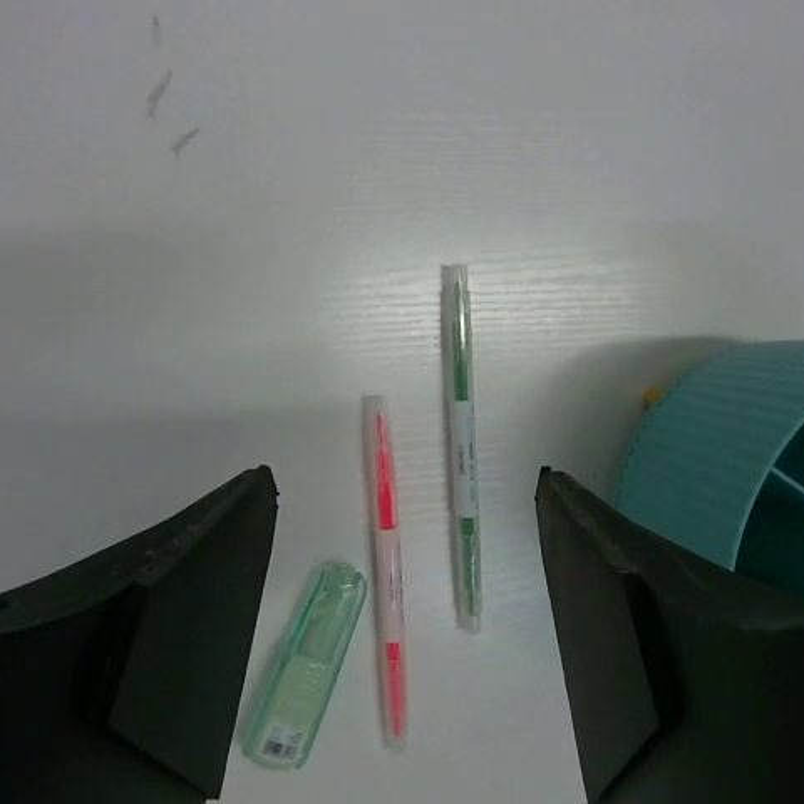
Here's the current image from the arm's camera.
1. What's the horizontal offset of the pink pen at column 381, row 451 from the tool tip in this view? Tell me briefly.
About 13mm to the left.
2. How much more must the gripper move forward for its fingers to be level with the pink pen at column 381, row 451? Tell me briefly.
Looks like 71mm.
